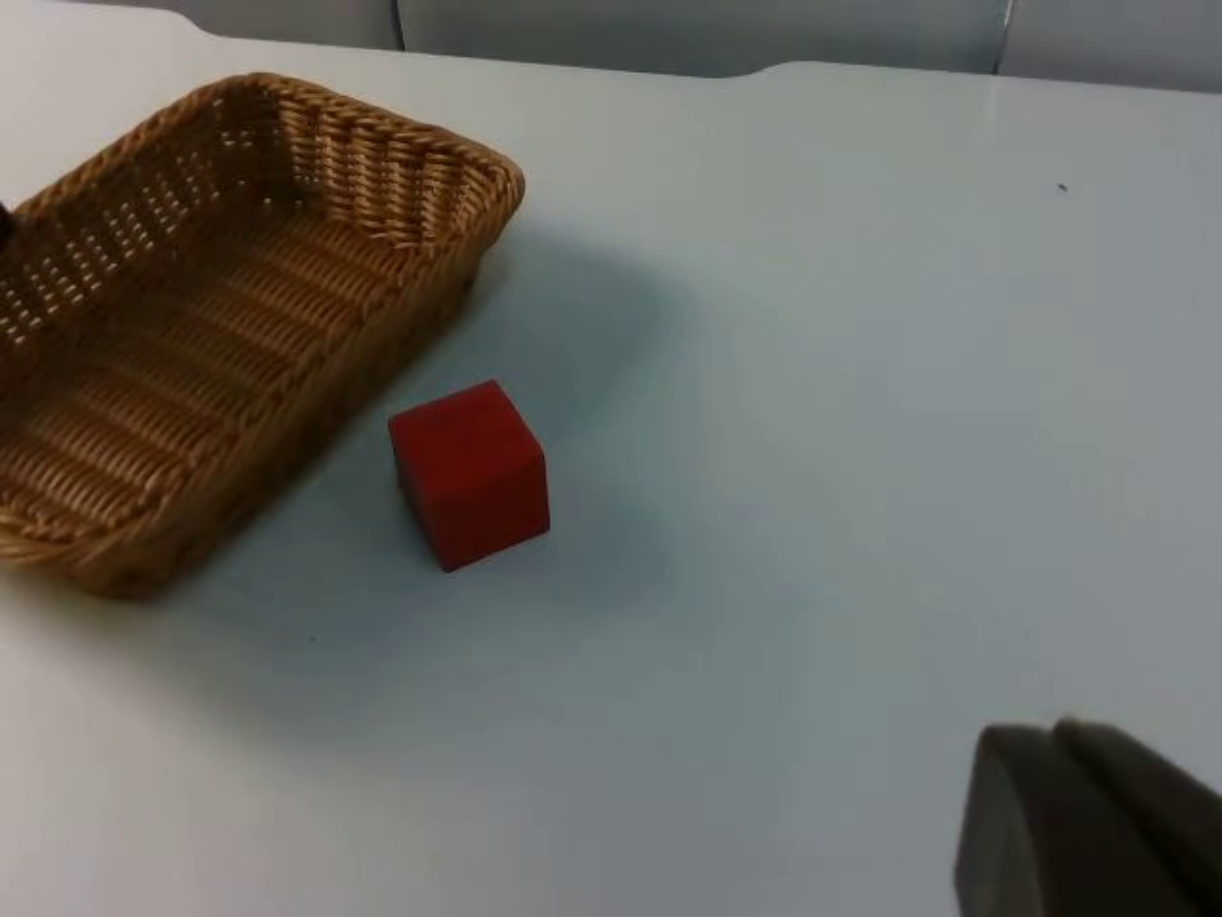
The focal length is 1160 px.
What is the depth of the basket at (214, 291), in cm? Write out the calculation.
Real size ≈ 18.3 cm
Opposite edges: (71, 174), (332, 436)
Size in the image = √((332 - 71)² + (436 - 174)²) = 370 px
Distance = focal length × real size / size in the image = 1160 × 18.3 / 370 = 57.4 cm
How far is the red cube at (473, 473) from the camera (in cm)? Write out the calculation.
Real size ≈ 6.7 cm
Opposite edges: (443, 399), (504, 548)
Size in the image = √((504 - 443)² + (548 - 399)²) = 161 px
Distance = focal length × real size / size in the image = 1160 × 6.7 / 161 = 48.3 cm
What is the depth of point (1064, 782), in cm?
10.3
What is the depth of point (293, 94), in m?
0.612
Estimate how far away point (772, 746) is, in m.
0.436
